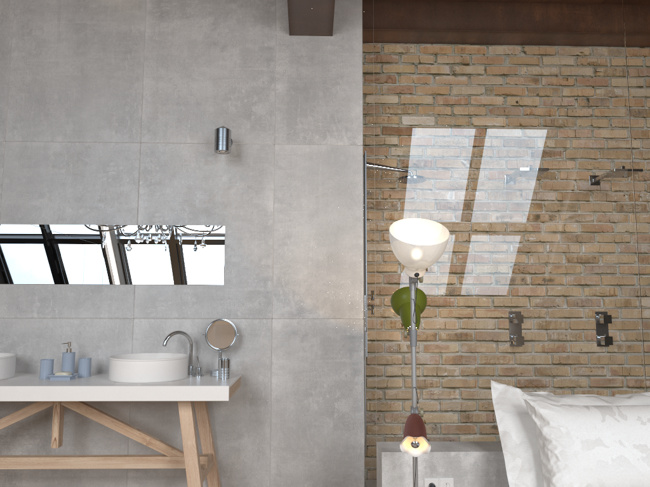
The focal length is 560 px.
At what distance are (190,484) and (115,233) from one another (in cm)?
159

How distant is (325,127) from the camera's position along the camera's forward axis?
3.69 metres

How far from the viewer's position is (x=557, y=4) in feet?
10.4

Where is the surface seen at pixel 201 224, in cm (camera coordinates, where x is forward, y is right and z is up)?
(360, -79, 12)

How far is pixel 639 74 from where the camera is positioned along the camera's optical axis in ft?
10.3

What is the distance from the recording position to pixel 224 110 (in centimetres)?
369

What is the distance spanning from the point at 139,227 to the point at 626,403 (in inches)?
113

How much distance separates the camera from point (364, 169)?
3848 millimetres

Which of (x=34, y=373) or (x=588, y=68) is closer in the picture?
(x=588, y=68)

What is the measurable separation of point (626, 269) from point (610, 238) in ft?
0.59

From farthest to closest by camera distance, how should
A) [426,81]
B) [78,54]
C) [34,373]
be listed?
1. [78,54]
2. [34,373]
3. [426,81]

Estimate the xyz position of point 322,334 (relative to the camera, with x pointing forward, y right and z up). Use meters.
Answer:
(3.54, -0.02, -0.57)

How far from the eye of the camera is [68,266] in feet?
11.6

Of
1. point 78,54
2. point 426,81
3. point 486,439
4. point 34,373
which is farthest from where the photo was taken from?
point 78,54

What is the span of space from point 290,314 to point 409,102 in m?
1.48

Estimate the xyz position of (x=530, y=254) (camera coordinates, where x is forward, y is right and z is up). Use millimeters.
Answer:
(2995, 1093, -59)

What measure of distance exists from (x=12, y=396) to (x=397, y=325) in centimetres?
202

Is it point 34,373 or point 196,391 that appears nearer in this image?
point 196,391

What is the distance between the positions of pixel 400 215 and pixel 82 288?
2.04 metres

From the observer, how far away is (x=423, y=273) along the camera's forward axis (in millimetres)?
2518

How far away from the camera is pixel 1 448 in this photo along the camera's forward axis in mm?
3414

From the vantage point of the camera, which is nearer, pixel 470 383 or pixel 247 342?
pixel 470 383

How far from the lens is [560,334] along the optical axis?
116 inches
